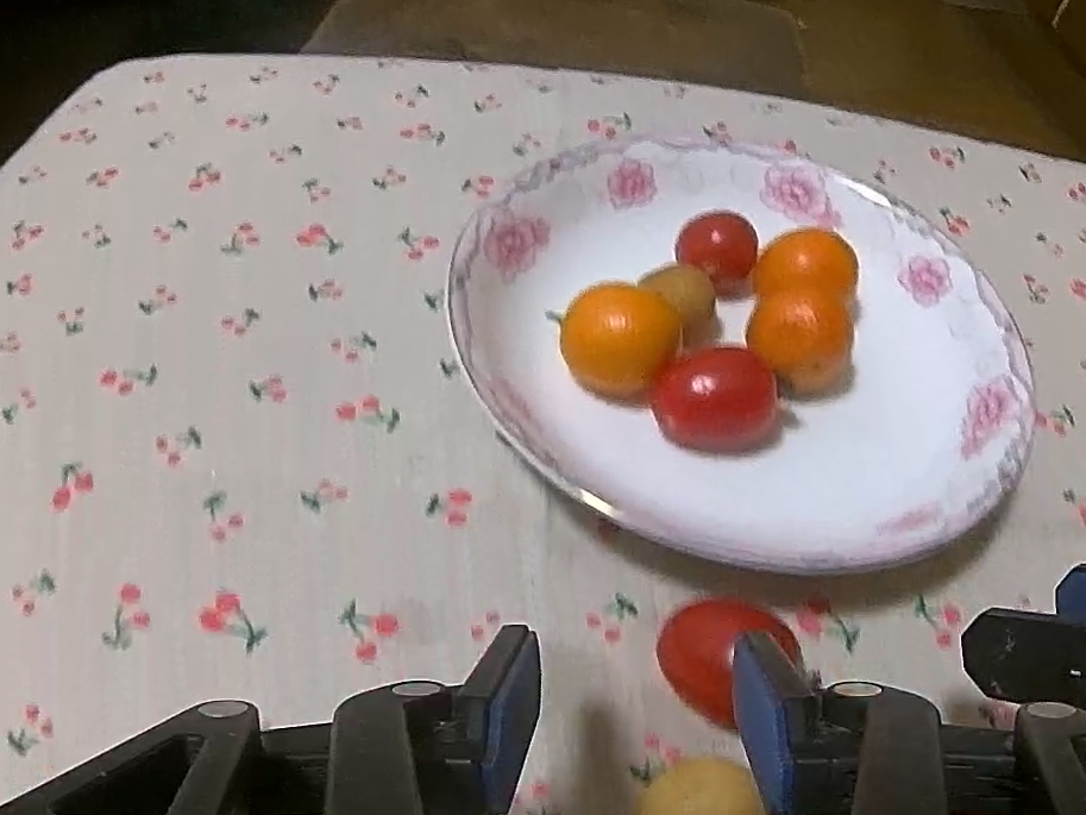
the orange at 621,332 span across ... 3.3 cm
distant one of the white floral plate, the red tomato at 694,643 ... the white floral plate
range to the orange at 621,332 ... 25.8 cm
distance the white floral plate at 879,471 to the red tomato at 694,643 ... 9.7 cm
